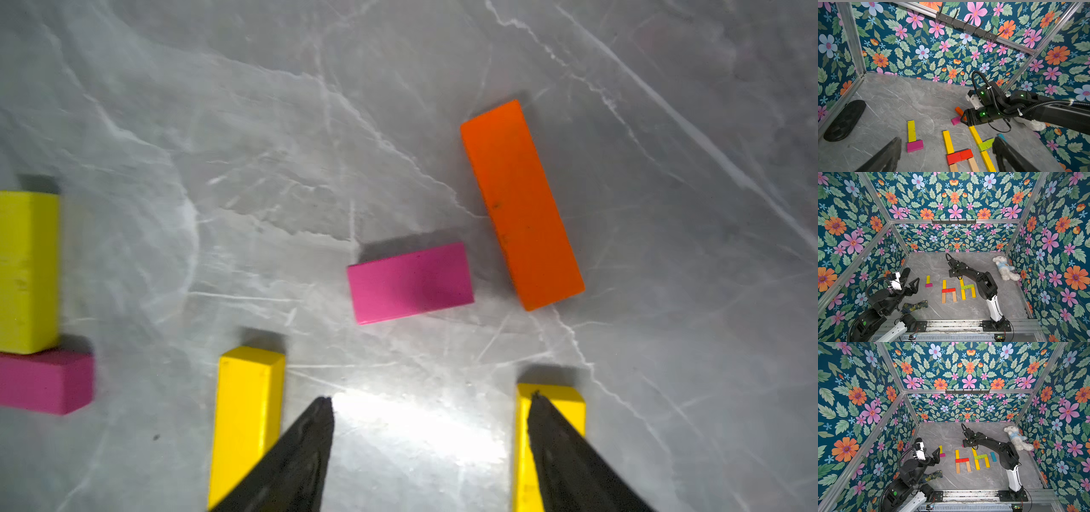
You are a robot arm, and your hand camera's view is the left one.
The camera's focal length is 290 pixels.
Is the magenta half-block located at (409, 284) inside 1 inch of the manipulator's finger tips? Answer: no
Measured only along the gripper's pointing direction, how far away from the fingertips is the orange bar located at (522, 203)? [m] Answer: 0.068
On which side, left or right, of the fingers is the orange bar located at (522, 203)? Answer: right
